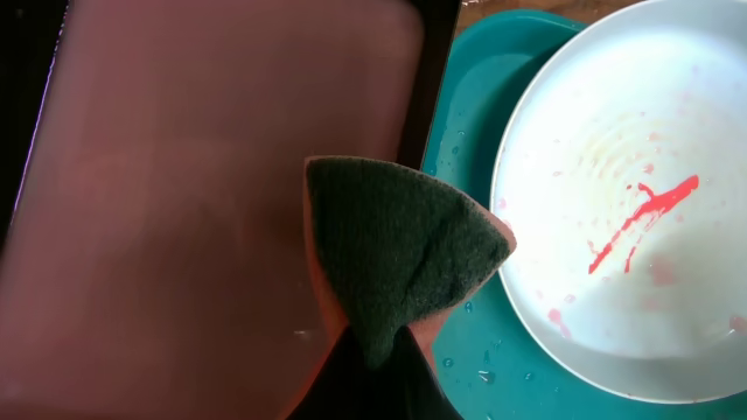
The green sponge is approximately 0.048 m in width.
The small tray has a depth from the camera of 0.193 m.
